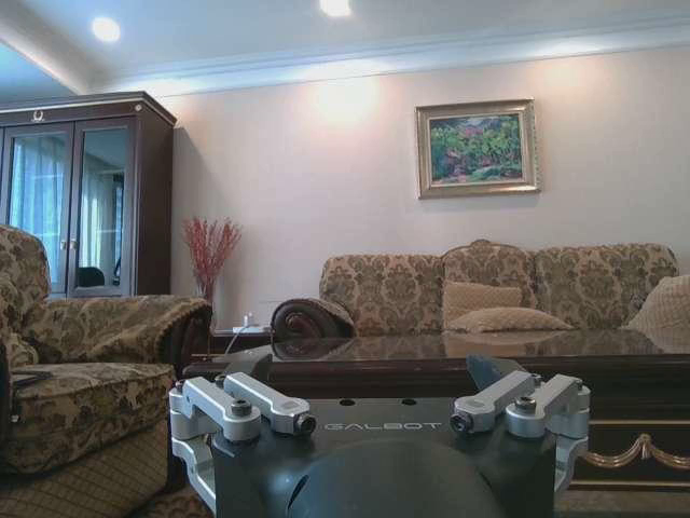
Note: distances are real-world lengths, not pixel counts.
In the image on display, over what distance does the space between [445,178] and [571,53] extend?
1.239 m

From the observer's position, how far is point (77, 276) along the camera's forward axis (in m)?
2.728

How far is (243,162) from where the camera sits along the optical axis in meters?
3.119

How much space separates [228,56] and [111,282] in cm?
183.7

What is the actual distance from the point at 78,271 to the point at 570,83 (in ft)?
11.589

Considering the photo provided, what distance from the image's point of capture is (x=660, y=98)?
9.200ft

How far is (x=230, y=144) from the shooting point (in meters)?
3.152

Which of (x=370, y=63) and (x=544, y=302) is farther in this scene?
(x=370, y=63)

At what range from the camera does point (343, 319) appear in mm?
2018

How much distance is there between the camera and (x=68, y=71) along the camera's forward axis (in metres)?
3.110

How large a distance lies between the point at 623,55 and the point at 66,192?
152.55 inches

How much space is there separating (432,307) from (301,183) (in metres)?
1.295

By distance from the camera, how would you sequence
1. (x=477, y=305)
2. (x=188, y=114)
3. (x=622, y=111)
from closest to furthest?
(x=477, y=305) < (x=622, y=111) < (x=188, y=114)

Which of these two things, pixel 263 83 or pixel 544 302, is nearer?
pixel 544 302

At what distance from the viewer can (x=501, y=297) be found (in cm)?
240.3

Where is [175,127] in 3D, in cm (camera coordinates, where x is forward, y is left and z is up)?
(322.4, 131.3, 103.9)

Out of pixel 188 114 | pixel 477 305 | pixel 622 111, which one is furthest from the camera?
pixel 188 114

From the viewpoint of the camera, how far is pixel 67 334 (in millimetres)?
1478

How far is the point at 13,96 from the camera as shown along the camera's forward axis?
3258 mm

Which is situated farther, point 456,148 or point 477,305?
point 456,148

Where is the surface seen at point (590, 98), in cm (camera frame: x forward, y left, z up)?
(286.3, -165.2, 112.4)

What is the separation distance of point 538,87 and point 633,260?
1.343 meters

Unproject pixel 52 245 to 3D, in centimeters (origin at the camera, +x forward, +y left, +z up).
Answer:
(276.5, 193.8, 12.2)
